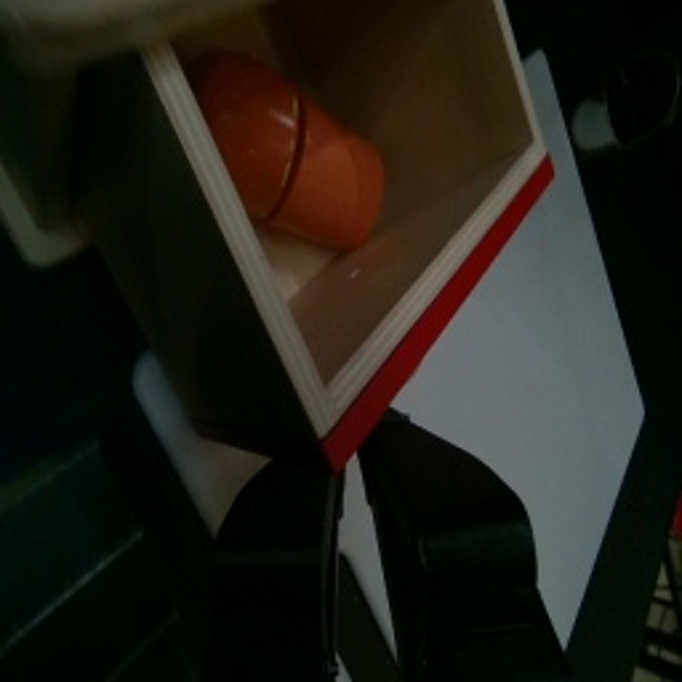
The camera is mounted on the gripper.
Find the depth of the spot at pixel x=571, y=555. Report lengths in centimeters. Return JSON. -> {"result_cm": 30.3}
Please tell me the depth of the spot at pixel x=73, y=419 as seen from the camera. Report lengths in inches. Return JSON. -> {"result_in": 5.5}
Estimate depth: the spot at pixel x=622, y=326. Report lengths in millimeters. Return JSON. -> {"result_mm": 370}
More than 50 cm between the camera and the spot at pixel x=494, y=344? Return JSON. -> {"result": false}
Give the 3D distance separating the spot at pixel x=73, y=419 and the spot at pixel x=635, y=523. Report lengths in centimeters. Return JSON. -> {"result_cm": 42.5}
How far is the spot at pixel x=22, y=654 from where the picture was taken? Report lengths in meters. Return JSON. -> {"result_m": 0.099}
